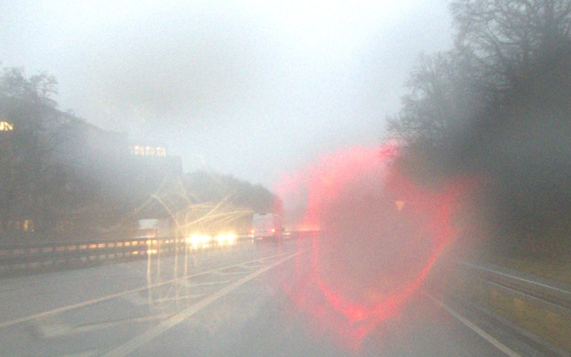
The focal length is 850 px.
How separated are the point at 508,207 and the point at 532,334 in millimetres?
33250

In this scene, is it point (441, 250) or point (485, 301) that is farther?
point (441, 250)

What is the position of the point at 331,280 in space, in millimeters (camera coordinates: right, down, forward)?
(1482, 3112, 27000)

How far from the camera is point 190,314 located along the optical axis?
15.2m

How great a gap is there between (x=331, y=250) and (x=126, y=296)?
29.7 feet

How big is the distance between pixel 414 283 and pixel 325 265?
21808mm

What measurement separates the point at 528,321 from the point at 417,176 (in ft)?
116

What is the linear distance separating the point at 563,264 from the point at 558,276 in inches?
76.4

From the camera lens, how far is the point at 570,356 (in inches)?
381

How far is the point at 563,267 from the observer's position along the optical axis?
27.1m

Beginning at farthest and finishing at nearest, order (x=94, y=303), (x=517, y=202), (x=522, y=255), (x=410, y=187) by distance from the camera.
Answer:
(x=410, y=187)
(x=517, y=202)
(x=522, y=255)
(x=94, y=303)

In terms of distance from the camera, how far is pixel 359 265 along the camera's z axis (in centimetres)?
2680

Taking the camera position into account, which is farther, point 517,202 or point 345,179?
point 345,179

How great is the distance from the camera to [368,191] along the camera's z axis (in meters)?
48.0

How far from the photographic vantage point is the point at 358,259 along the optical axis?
26851mm

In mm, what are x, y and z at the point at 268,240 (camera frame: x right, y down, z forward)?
(-1403, 5086, 72560)

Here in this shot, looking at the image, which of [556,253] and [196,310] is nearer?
[196,310]

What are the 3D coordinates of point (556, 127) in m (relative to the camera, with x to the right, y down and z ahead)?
(11.60, -2.09, 35.64)

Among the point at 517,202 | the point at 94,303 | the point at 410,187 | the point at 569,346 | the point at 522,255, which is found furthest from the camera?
the point at 410,187

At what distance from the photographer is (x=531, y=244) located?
38.7 m

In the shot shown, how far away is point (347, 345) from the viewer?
1091 cm

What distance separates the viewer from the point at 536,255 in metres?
31.6

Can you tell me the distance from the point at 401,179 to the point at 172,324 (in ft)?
115
